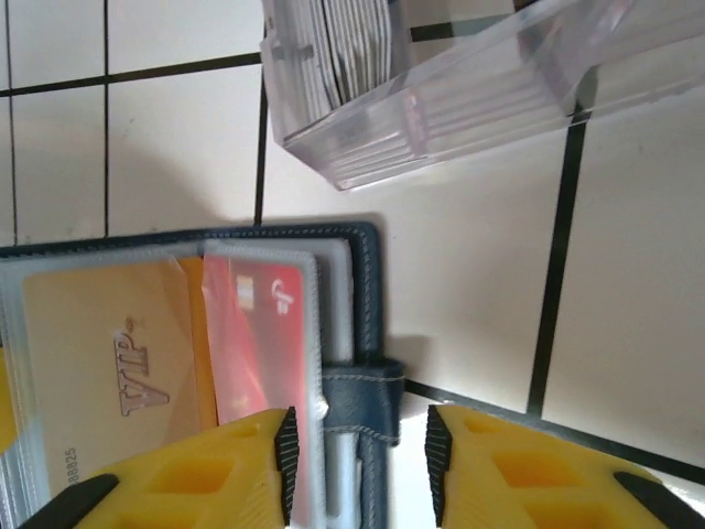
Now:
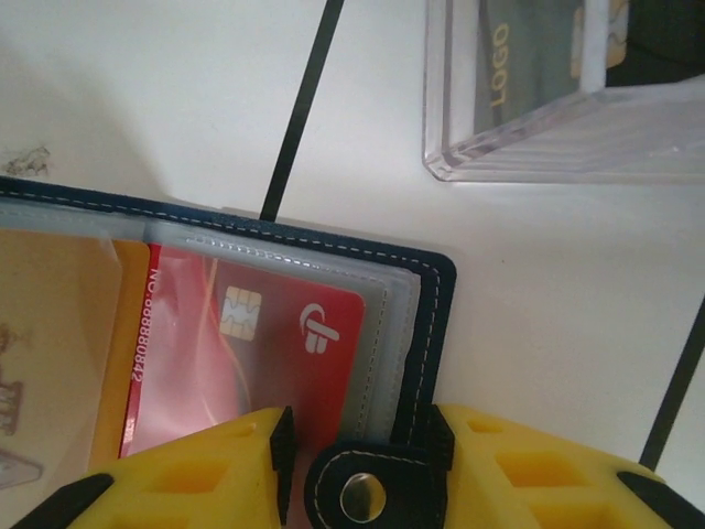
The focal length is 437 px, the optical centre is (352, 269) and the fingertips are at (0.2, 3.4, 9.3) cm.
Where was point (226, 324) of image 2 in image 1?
[240, 302]
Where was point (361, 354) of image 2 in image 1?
[307, 310]
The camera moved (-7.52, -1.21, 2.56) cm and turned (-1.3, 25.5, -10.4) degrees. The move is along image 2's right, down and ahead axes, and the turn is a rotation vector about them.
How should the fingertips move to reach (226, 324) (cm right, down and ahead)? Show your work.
Same point in image 1: (240, 302)
Lens distortion: small
With the camera's turn undone = (240, 302) rotated by (1.3, -25.5, 10.4) degrees = (-16, 252)
Parallax in x = -16 - 226 = -242 px
Pixels from centre = -16 - 352 = -368 px
Depth = (focal length · move right - pixels from centre · move ahead) / parallax = (437 · (-7.52) - (-368) · 2.56) / (-242) = (-3286.24 - (-942.08)) / (-242) = -2344.16 / (-242) = 9.7 cm
Right of the camera = (x - centre x) · depth / focal length = (226 - 352) · 9.7 / 437 = -2.8 cm
Down from the camera = (y - centre y) · depth / focal length = (324 - 269) · 9.7 / 437 = 1.2 cm
Offset = (right, down, depth) - fingertips = (-2.8, 1.2, 9.7) - (0.2, 3.4, 9.3) = (-3.0, -2.2, 0.4) cm
Would the fingertips close on that exact spot? no
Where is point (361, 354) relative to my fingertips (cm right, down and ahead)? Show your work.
Same point in image 1: (307, 310)
Lens distortion: small
With the camera's turn undone = (307, 310) rotated by (1.3, -25.5, 10.4) degrees = (79, 276)
Parallax in x = 79 - 361 = -282 px
Pixels from centre = 79 - 352 = -273 px
Depth = (focal length · move right - pixels from centre · move ahead) / parallax = (437 · (-7.52) - (-273) · 2.56) / (-282) = (-3286.24 - (-698.88)) / (-282) = -2587.36 / (-282) = 9.2 cm
Right of the camera = (x - centre x) · depth / focal length = (361 - 352) · 9.2 / 437 = 0.2 cm
Down from the camera = (y - centre y) · depth / focal length = (354 - 269) · 9.2 / 437 = 1.8 cm
Offset = (right, down, depth) - fingertips = (0.2, 1.8, 9.2) - (0.2, 3.4, 9.3) = (0.0, -1.6, -0.1) cm
Would the fingertips close on that exact spot? maybe
